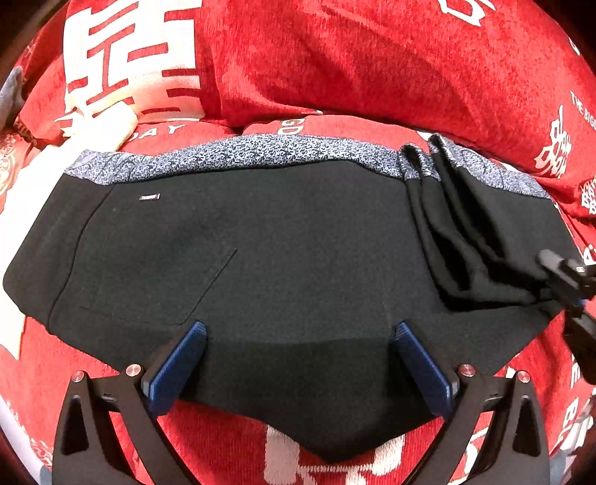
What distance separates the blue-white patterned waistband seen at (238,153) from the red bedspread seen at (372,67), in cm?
22.4 cm
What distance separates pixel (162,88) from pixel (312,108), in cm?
23.7 cm
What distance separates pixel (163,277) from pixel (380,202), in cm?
14.9 cm
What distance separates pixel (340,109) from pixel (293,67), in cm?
9.4 cm
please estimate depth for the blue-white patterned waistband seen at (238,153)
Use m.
0.165 m
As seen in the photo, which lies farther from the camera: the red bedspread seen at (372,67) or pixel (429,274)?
The red bedspread seen at (372,67)
